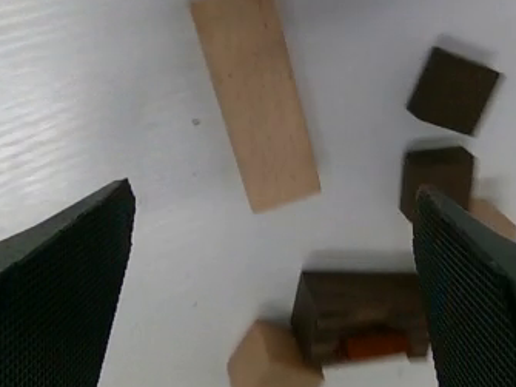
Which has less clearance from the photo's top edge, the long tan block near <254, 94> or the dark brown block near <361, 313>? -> the long tan block
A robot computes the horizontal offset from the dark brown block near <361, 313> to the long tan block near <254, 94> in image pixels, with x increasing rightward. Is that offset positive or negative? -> negative
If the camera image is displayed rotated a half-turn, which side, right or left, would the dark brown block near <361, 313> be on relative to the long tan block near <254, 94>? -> left
